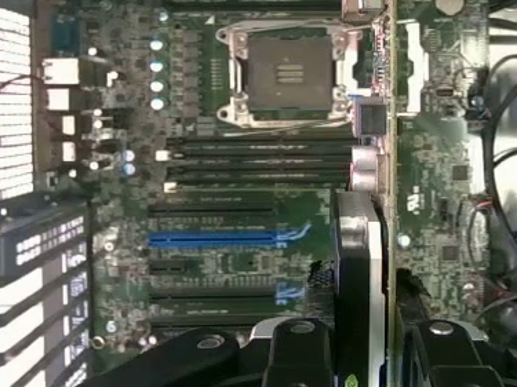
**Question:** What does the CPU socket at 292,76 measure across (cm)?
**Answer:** 8.6 centimetres

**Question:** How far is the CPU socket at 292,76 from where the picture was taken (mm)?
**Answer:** 384 millimetres

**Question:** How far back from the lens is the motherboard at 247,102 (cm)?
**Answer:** 38.4 centimetres

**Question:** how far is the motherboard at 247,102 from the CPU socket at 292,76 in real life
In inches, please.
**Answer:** 1.5 inches

